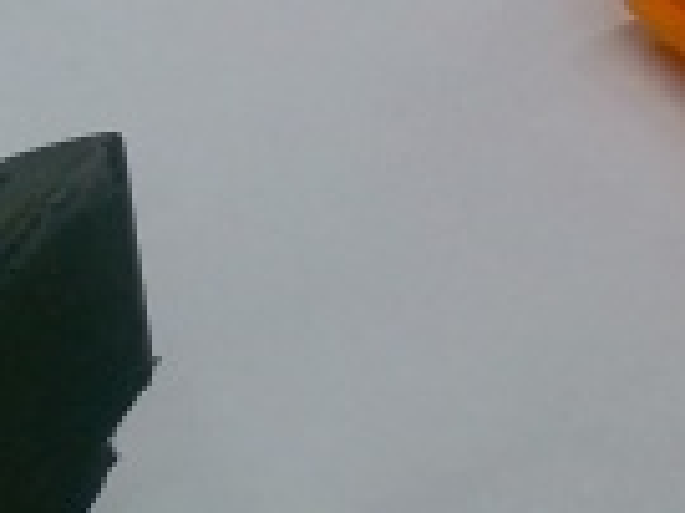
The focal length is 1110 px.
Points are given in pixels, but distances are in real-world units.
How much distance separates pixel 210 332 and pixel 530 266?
0.089 metres

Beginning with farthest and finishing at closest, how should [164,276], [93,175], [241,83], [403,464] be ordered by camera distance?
[241,83] > [164,276] > [403,464] > [93,175]

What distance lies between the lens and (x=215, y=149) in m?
0.330

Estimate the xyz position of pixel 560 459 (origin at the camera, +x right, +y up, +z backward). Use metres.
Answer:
(0.053, -0.049, -0.266)

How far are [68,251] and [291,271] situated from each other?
21.9 cm

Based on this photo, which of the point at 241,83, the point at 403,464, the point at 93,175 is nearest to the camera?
the point at 93,175

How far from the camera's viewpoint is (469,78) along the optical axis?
0.369m

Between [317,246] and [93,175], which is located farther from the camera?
[317,246]

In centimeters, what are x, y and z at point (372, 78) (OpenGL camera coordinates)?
(1.1, 5.8, -36.2)

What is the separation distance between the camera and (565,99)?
0.367 metres

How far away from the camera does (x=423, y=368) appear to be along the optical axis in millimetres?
282

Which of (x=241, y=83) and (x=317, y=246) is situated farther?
(x=241, y=83)

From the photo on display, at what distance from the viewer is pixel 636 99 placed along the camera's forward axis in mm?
372

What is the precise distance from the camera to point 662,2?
0.383 meters

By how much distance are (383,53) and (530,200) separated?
0.263ft

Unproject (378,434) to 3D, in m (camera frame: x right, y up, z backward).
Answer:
(0.009, -0.041, -0.267)

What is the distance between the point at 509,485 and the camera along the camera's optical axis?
0.260 metres

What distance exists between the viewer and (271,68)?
1.183 feet

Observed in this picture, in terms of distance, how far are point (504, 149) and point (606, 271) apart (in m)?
0.056

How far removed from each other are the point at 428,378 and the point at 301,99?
0.368 ft

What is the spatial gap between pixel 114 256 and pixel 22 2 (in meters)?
0.304

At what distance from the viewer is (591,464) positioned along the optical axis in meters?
0.266
